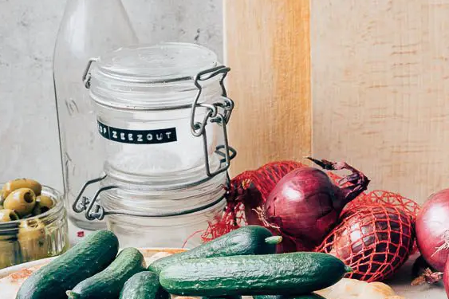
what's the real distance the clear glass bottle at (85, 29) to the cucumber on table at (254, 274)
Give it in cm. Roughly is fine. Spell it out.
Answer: Thirty-five centimetres.
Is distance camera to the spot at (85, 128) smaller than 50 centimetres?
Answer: No.
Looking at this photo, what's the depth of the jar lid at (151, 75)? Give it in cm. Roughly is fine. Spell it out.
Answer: Ninety-nine centimetres.
